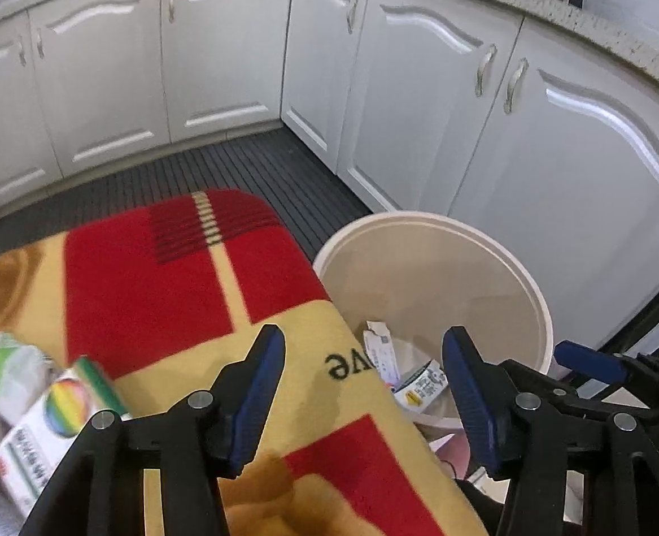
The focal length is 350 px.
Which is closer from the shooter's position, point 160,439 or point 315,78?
point 160,439

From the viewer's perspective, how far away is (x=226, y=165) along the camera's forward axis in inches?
46.62

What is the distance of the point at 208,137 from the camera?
1241 mm

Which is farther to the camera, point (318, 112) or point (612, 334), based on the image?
point (318, 112)

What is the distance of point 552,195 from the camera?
0.498m

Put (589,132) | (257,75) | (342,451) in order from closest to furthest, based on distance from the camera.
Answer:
(342,451), (589,132), (257,75)

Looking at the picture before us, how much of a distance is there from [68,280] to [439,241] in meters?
0.404

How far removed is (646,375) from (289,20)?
1350 millimetres

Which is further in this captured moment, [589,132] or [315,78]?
[315,78]

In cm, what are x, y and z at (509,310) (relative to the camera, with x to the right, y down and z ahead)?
(22.0, 5.5, 38.6)

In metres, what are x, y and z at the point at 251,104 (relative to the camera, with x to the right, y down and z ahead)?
(-0.316, -0.629, 1.228)

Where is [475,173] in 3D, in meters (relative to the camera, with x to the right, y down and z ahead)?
(0.290, -0.187, 0.634)

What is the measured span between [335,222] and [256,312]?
0.814 metres

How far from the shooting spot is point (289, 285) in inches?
9.43

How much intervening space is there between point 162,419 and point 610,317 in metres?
0.655

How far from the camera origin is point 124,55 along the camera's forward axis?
82.0 centimetres

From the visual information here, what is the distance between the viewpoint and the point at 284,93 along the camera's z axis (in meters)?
1.246

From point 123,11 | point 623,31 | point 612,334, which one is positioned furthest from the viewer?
point 123,11

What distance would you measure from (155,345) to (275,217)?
5.74 inches

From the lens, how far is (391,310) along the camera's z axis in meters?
0.521

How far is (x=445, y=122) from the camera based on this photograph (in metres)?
0.650

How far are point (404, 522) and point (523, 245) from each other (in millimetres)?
584

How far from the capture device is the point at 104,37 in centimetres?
73.4
